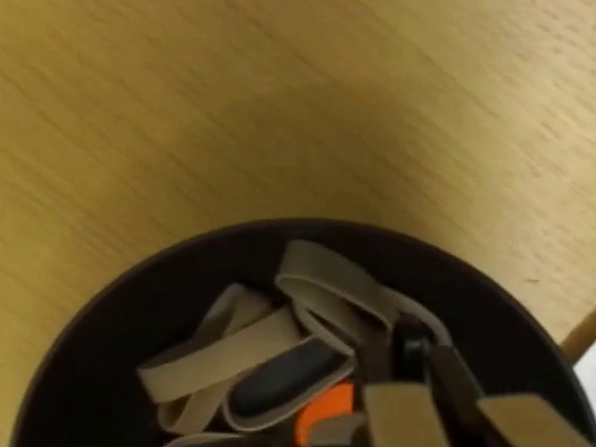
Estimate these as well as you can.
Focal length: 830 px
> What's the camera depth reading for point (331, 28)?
11.1 inches.
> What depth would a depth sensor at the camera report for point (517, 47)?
11.1 inches.
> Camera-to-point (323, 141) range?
11.2 inches.
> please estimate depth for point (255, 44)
11.2 inches.
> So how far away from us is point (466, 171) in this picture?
11.3 inches.
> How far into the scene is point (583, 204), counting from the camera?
11.3 inches.
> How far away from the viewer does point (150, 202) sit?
11.3 inches.
